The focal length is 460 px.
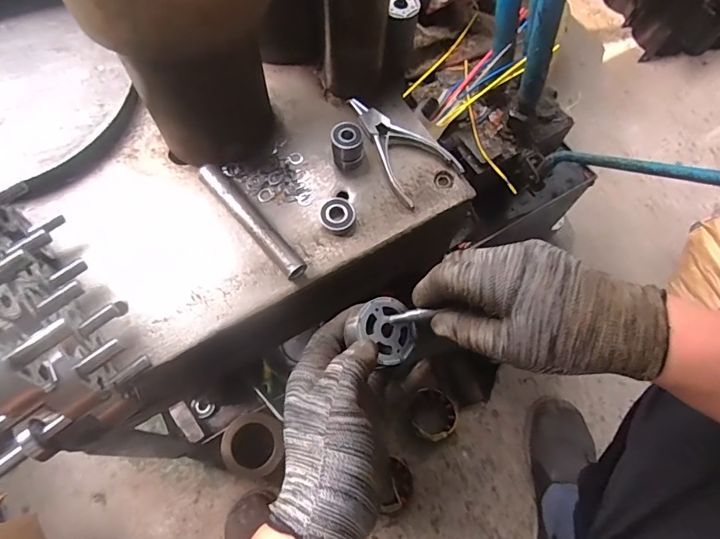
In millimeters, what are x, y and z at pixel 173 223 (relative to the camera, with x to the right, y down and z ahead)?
(-185, -46, 449)

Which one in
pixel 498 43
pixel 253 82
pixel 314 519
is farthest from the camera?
pixel 498 43

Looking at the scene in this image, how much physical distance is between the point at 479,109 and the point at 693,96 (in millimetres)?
854

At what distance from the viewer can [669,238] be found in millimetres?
938

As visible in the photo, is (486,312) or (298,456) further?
(486,312)

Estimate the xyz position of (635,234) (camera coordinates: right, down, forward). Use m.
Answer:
(0.576, -0.074, 0.973)

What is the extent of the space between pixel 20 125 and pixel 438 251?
47.0cm

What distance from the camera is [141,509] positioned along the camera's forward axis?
2.384 feet

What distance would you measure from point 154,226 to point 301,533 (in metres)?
0.314

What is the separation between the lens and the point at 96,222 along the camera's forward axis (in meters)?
0.427

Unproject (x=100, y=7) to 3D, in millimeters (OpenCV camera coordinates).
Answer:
(-158, -160, 274)

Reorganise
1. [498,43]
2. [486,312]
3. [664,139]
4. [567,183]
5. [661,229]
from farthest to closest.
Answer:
[664,139]
[661,229]
[567,183]
[498,43]
[486,312]

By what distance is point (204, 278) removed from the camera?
0.453m

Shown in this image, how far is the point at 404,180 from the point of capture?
45.8 centimetres

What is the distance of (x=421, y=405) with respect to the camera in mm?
764

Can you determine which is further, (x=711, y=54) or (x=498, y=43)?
(x=711, y=54)

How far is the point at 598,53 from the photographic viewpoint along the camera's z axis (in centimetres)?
113.4

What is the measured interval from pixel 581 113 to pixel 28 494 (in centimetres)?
133.4

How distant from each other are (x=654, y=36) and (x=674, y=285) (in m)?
0.688

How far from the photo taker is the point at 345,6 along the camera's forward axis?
405 millimetres

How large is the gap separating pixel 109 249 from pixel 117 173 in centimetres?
7.6

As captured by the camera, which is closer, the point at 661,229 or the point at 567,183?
the point at 567,183

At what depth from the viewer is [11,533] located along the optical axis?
21.72 inches
